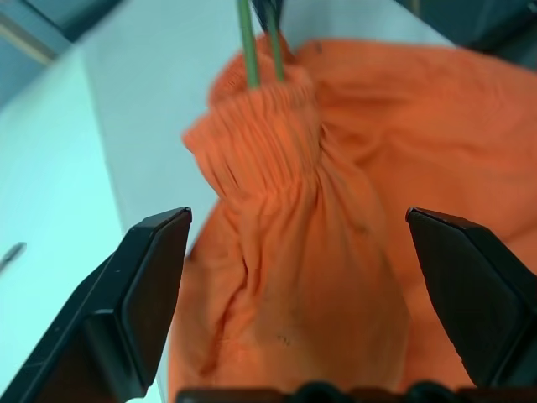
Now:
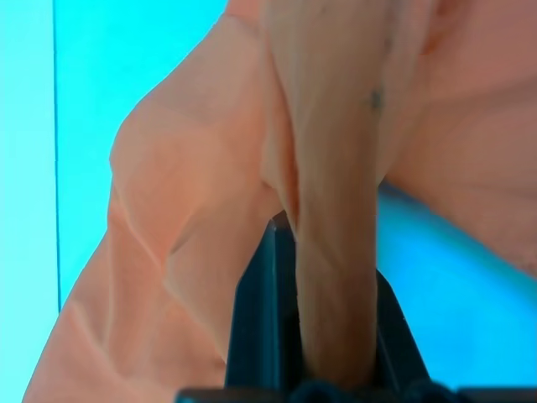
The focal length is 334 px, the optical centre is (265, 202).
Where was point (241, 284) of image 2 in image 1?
on the gripper
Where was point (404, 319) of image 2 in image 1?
on the gripper
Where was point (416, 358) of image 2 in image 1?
on the gripper
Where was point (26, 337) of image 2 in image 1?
out of view
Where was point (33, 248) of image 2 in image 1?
out of view
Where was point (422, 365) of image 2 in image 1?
on the gripper
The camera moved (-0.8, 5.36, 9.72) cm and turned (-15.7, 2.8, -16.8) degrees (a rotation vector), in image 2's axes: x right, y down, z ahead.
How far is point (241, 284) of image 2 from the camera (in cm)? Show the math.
Same point in image 1: it moves with the camera, so can't triangulate
Estimated depth ≈ 7.1 cm
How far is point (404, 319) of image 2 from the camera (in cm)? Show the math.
Same point in image 1: it moves with the camera, so can't triangulate
Estimated depth ≈ 6.7 cm
